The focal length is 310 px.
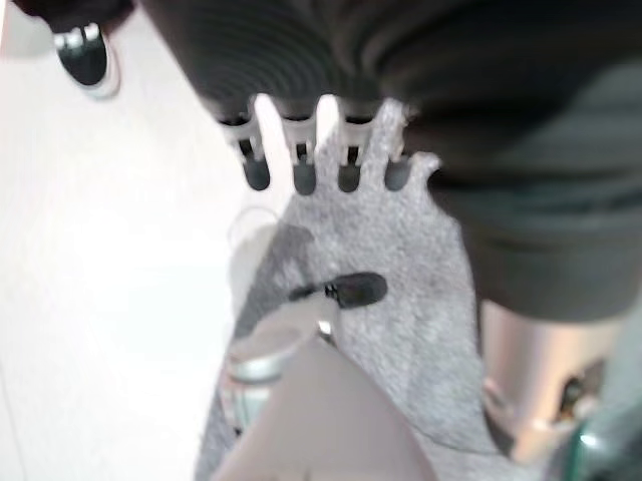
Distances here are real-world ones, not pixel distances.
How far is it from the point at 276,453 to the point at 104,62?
76.9 cm

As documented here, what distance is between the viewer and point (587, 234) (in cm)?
6.6

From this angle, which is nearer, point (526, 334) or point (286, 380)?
point (526, 334)

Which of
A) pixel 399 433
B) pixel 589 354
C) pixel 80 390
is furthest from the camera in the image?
pixel 80 390

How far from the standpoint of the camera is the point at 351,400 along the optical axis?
7.53 inches

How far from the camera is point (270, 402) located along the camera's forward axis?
0.629 feet

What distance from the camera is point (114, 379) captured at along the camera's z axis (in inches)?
24.52

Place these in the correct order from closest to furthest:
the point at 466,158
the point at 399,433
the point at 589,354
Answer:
the point at 466,158 < the point at 589,354 < the point at 399,433

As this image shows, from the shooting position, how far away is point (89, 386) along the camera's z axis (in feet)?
2.040

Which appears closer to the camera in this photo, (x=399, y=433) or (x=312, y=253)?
(x=399, y=433)

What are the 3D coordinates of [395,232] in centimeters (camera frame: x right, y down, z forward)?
(13.4, -5.1, 62.6)

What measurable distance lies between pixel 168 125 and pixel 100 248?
27.6cm

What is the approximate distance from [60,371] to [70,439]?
0.137 metres

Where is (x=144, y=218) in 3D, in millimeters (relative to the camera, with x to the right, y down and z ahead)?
(-362, -79, 625)

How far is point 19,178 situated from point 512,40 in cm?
87.2

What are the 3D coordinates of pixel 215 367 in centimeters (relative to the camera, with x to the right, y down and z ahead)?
(-22.4, 21.6, 62.6)

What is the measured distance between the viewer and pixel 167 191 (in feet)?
2.053

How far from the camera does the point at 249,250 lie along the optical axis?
62.4 cm

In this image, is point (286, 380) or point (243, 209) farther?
point (243, 209)

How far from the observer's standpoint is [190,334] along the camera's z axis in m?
0.625

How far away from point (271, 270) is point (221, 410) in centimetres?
29.4

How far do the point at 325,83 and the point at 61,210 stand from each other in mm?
771

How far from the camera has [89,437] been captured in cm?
62.1
